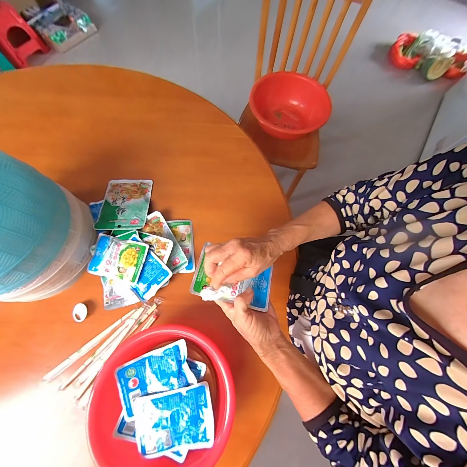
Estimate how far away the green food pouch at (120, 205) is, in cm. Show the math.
Opposite edges: (95, 229), (152, 181)
True size ≈ 18.2 cm
Apparent size = √((152 - 95)² + (229 - 181)²) = 75 px
Focal length ≈ 200 px
Distance from the camera = focal length · true size / apparent size = 200 · 18.2 / 75 = 48.5 cm
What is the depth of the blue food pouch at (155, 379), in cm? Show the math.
Opposite edges: (119, 395), (187, 363)
True size ≈ 13.5 cm
Apparent size = √((187 - 119)² + (395 - 363)²) = 75 px
Distance from the camera = focal length · true size / apparent size = 200 · 13.5 / 75 = 36.0 cm
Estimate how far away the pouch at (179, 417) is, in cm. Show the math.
Opposite edges: (134, 421), (214, 421)
True size ≈ 13.3 cm
Apparent size = 214 - 134 = 80 px
Distance from the camera = focal length · true size / apparent size = 200 · 13.3 / 80 = 33.2 cm
